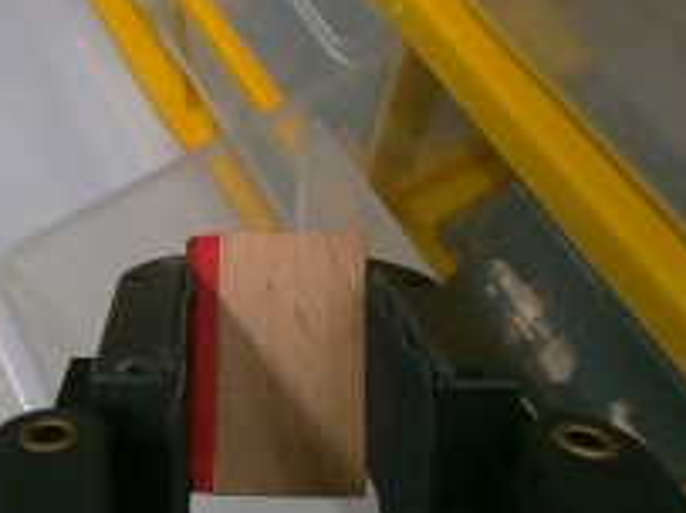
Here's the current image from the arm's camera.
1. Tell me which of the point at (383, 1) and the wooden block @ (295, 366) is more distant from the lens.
The point at (383, 1).
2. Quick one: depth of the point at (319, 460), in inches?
3.1 in.
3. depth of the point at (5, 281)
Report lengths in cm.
12.7 cm.
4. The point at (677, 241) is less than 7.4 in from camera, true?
Yes.
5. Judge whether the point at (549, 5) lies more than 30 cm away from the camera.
No.
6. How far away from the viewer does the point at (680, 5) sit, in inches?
4.1 in.
